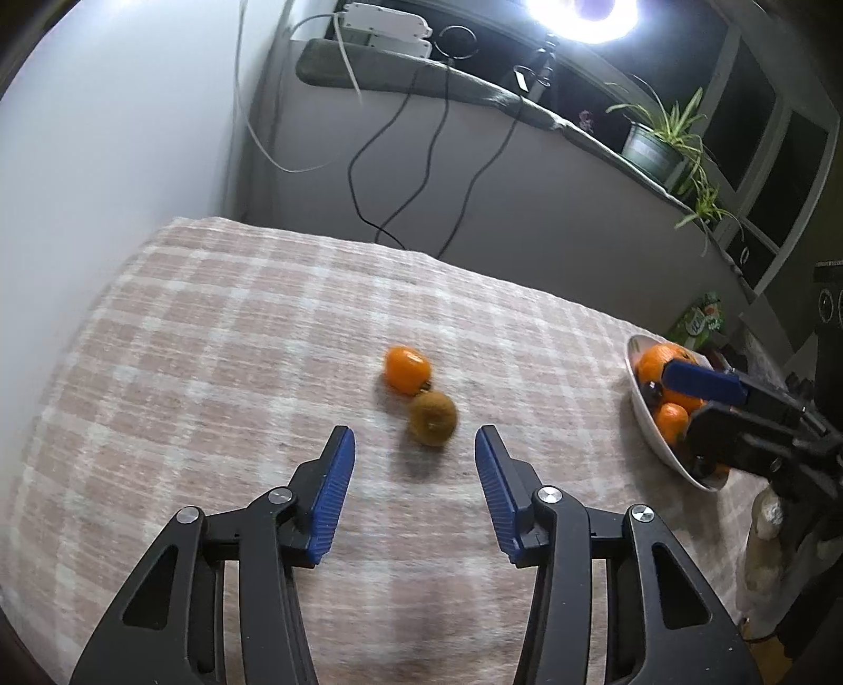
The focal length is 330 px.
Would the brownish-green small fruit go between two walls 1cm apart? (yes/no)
no
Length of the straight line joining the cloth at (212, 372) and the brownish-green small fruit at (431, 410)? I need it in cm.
~12cm
